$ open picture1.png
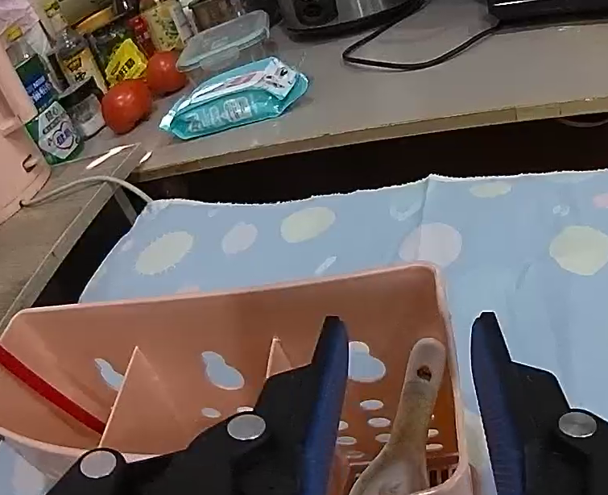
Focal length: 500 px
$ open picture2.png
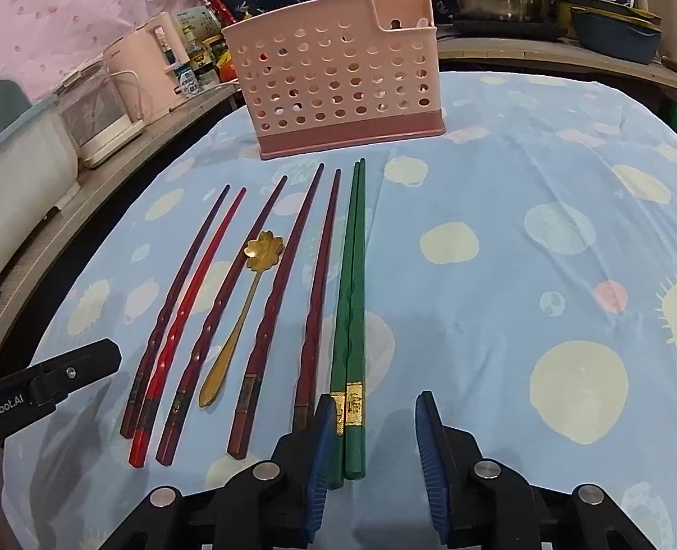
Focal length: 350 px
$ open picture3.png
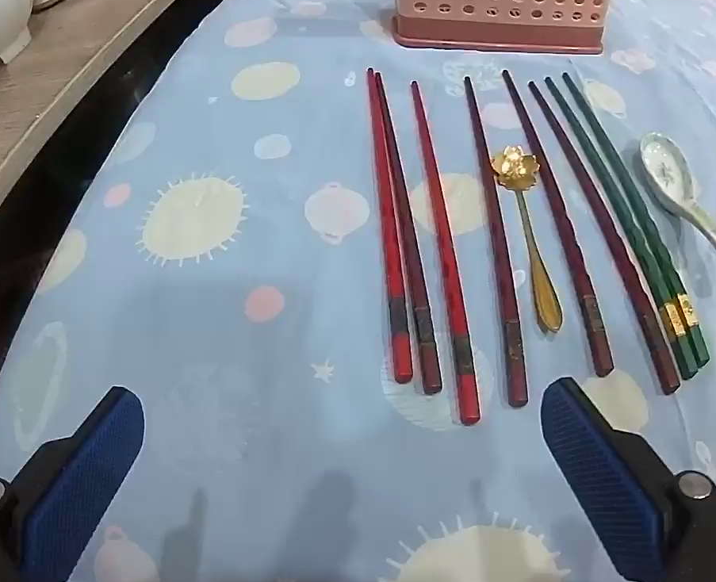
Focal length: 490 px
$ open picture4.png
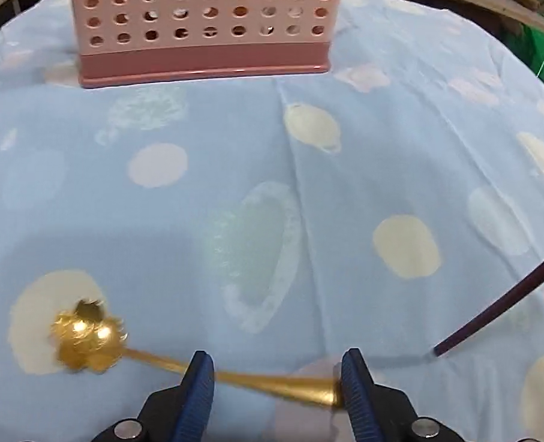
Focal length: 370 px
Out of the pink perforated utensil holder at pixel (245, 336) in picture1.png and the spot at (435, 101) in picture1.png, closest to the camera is the pink perforated utensil holder at pixel (245, 336) in picture1.png.
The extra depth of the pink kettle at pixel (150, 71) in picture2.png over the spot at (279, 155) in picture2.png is 10.5in.
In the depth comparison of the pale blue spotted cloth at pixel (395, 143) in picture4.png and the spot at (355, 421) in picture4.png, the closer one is the spot at (355, 421) in picture4.png.
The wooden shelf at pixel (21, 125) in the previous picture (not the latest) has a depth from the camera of 10.6in.
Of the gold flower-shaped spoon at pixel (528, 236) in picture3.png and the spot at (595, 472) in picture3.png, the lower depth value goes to the spot at (595, 472) in picture3.png.
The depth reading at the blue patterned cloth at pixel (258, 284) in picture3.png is 9.4in.
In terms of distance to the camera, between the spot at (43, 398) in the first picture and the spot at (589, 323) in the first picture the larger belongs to the spot at (589, 323) in the first picture.
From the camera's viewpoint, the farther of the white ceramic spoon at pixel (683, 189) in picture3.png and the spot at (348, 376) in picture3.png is the white ceramic spoon at pixel (683, 189) in picture3.png.
